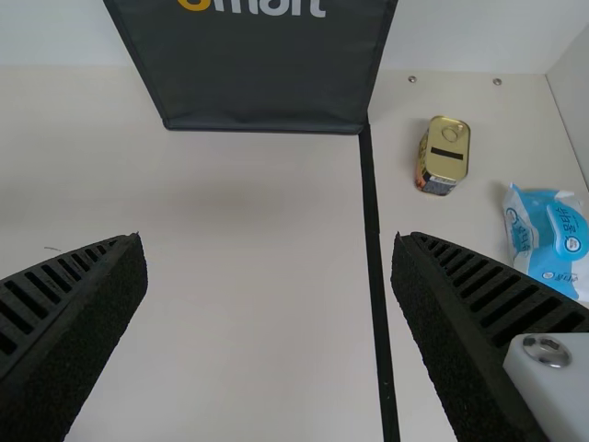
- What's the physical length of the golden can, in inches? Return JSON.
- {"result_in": 4.2}
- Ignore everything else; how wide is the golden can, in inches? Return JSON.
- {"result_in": 2.4}
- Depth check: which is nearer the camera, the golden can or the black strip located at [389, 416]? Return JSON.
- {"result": "black strip"}
